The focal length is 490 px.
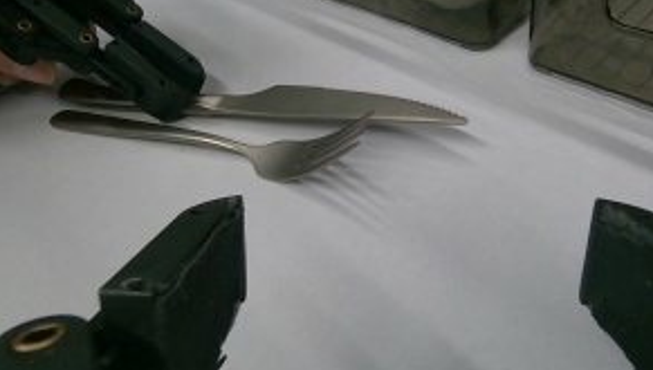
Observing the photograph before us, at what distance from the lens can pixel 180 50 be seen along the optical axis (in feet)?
0.805

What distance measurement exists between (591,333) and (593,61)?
11.3cm

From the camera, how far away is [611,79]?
0.614 feet

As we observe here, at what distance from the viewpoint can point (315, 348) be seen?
0.148m

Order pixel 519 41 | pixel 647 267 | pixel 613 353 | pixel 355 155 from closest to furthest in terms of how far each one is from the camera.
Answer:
pixel 647 267, pixel 613 353, pixel 355 155, pixel 519 41

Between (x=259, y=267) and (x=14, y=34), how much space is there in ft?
0.471

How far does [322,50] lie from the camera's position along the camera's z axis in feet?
0.861

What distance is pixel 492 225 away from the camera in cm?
16.2

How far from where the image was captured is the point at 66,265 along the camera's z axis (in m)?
0.198

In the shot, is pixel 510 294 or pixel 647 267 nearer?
pixel 647 267

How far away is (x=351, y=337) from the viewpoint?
0.147 m

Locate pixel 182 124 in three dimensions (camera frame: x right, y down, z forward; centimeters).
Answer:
(-6.9, -3.0, 24.5)

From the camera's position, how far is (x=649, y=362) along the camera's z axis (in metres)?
0.075

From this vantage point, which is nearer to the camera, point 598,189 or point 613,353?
point 613,353

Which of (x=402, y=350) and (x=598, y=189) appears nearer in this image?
(x=402, y=350)

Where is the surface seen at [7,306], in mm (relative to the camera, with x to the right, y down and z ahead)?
(-118, 45, 190)

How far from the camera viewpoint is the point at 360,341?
0.477ft

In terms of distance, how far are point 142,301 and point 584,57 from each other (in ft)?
0.630

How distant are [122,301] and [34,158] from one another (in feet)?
0.738

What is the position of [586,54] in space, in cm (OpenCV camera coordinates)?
(10.5, -5.3, 18.9)

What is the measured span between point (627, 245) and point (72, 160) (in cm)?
24.1

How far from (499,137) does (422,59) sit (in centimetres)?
6.7

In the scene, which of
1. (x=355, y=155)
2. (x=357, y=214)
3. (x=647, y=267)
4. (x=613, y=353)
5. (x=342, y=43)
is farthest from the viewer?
(x=342, y=43)
